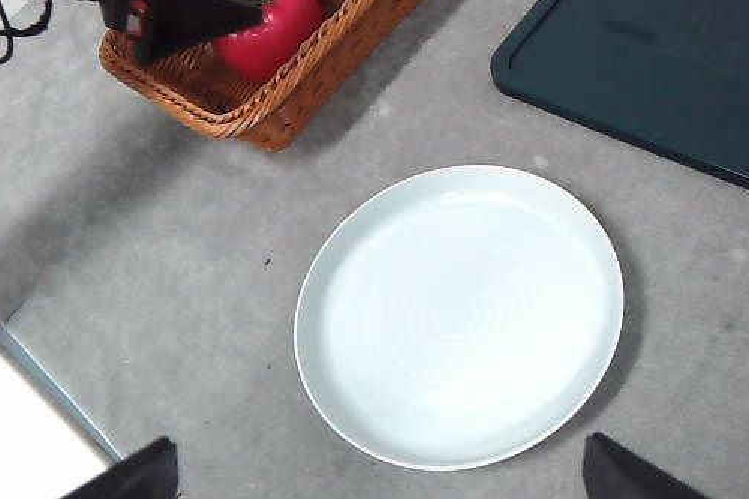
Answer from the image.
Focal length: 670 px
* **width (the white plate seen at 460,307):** 18.3 centimeters
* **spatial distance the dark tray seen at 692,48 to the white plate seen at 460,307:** 21.3 centimeters
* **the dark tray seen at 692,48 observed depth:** 40.9 centimeters
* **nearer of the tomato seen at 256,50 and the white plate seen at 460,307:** the white plate
